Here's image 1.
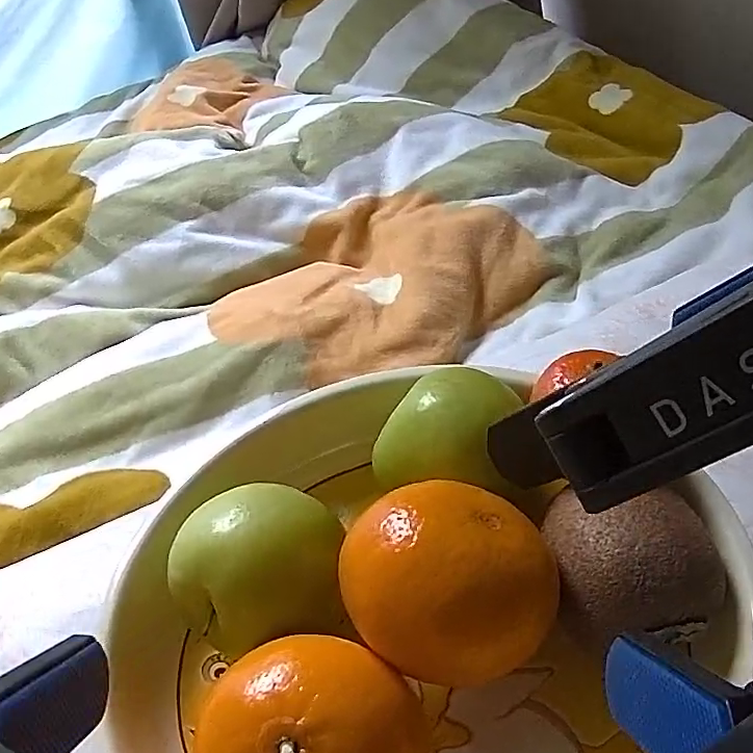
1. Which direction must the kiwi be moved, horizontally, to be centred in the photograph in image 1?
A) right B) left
B) left
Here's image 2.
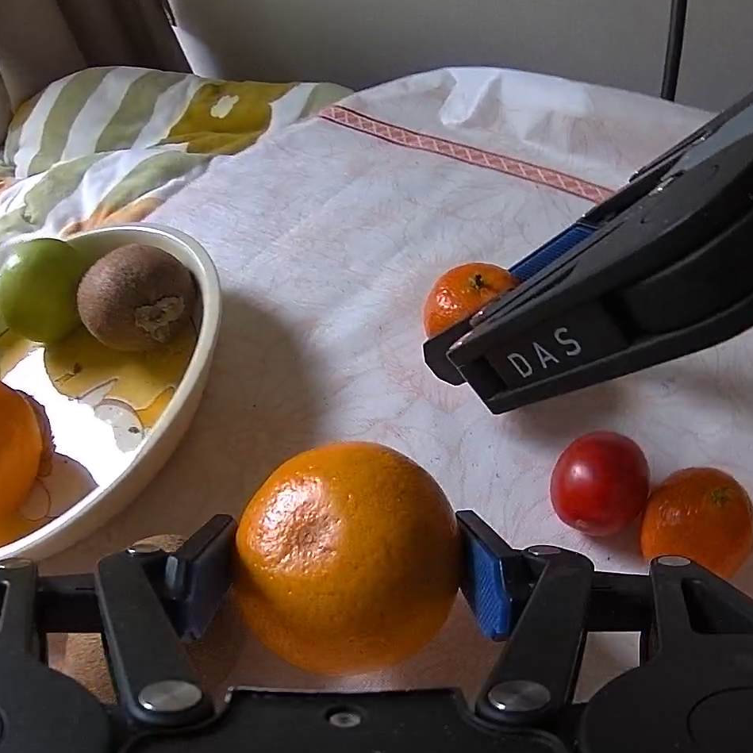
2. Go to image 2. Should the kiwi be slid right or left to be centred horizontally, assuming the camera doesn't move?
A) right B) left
A) right
